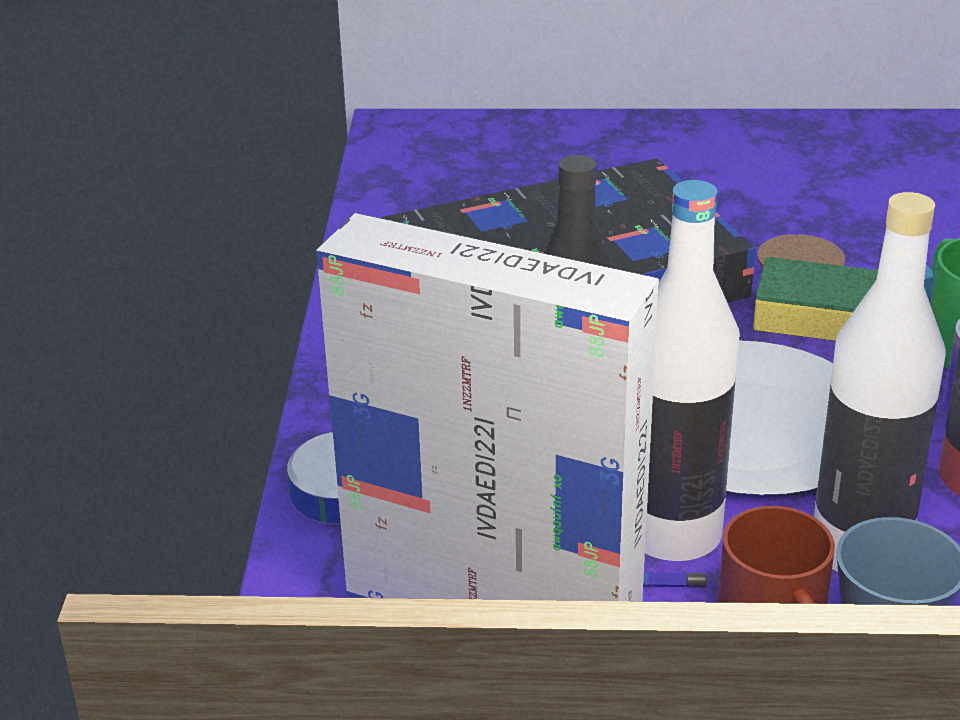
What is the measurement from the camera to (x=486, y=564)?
1126mm

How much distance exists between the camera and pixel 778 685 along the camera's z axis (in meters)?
0.81

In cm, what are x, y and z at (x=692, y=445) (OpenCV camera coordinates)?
(15.5, 6.2, 118.1)

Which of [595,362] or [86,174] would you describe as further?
[86,174]

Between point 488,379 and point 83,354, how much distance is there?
1789 millimetres

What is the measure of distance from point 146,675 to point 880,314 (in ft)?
1.85

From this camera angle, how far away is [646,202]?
5.231 ft

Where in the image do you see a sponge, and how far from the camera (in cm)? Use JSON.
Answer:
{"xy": [808, 297], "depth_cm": 147.5}

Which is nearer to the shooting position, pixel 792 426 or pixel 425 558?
pixel 425 558

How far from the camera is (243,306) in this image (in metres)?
2.81

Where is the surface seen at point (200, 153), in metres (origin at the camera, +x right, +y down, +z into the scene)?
(-0.567, -0.419, 3.289)

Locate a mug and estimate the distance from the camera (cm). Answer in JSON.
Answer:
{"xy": [946, 291], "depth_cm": 141.7}

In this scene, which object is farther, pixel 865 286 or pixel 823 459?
pixel 865 286

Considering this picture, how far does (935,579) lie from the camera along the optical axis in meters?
1.16

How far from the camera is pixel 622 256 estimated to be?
1510mm

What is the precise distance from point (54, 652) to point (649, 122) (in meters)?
1.03

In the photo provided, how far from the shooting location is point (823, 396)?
4.597 ft

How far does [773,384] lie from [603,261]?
0.21 m

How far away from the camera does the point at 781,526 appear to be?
1169 millimetres
